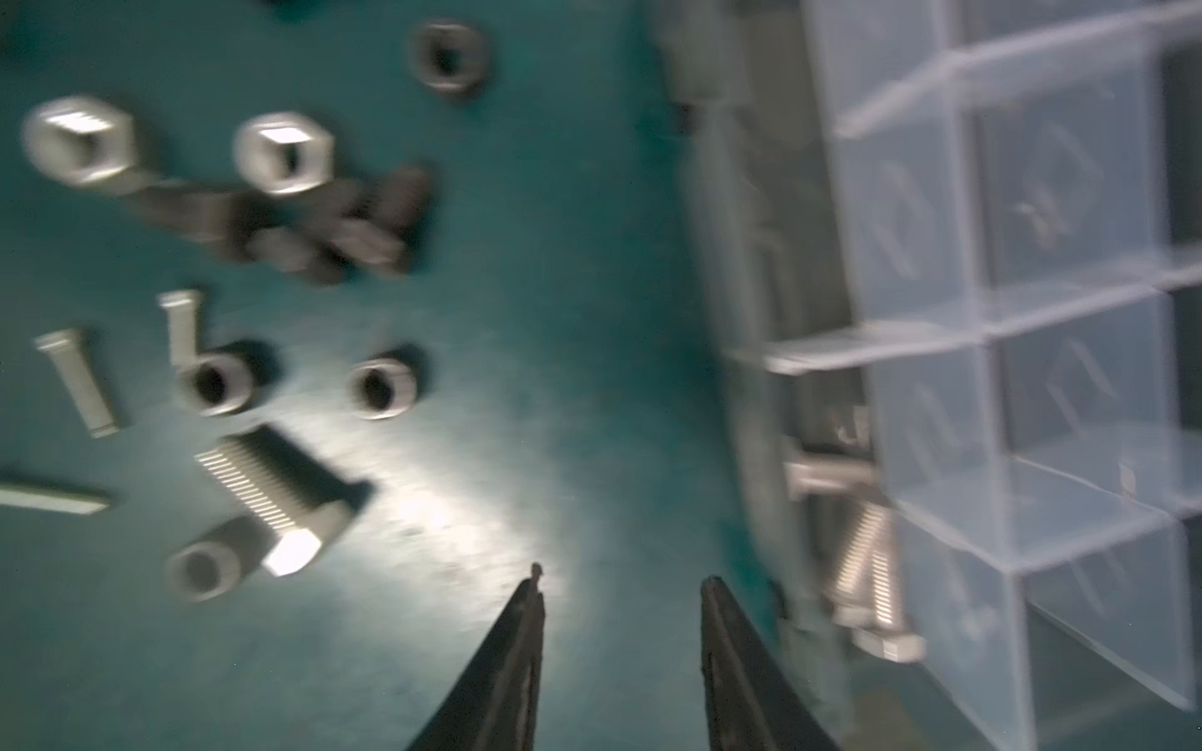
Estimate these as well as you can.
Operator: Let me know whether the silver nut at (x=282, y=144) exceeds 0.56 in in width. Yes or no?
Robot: yes
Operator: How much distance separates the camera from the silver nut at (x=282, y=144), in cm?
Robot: It's roughly 14.3 cm from the lens.
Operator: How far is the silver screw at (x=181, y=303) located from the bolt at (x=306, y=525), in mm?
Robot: My estimate is 85 mm.
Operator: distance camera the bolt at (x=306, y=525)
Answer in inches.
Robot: Approximately 5.7 in.
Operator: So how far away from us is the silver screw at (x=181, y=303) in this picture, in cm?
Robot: Somewhere near 14.8 cm.
